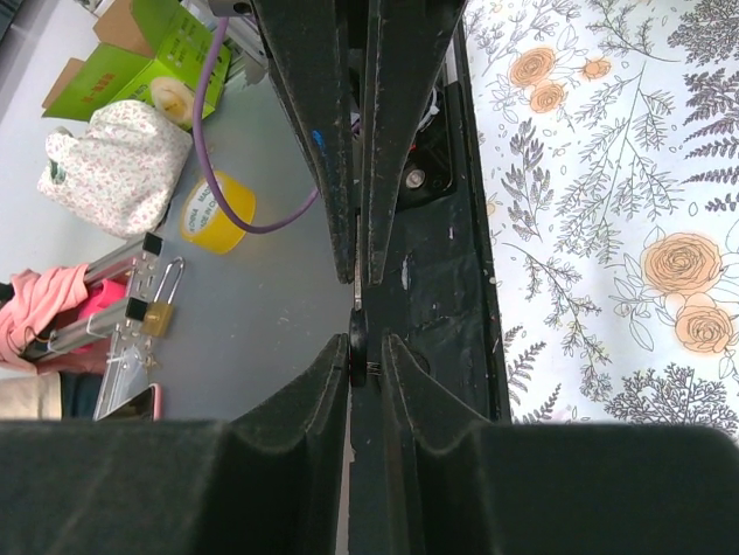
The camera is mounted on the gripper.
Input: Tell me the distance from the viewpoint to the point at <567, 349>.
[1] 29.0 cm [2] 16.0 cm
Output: 1
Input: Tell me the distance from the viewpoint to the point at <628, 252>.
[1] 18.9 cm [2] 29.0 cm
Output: 2
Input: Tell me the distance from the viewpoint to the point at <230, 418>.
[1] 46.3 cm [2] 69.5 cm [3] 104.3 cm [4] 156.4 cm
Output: 1
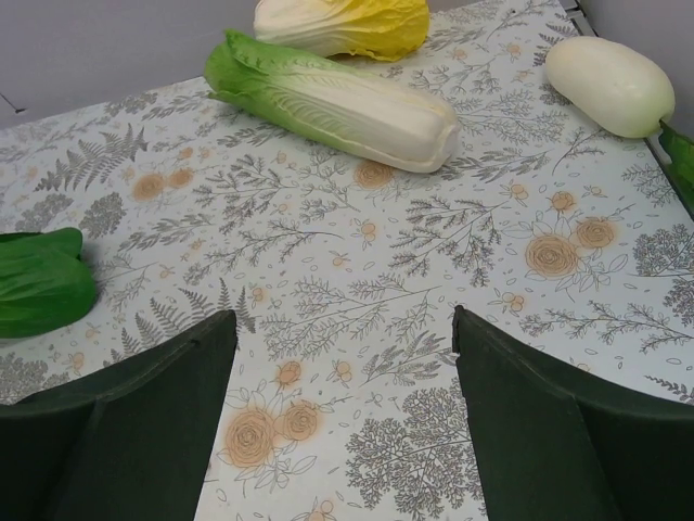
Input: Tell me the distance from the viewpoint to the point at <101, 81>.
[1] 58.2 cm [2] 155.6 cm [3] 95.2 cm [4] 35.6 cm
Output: 1
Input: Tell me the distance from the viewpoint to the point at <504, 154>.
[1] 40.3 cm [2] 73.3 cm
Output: 1
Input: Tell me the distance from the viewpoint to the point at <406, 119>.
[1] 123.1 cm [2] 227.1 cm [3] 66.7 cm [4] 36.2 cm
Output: 4
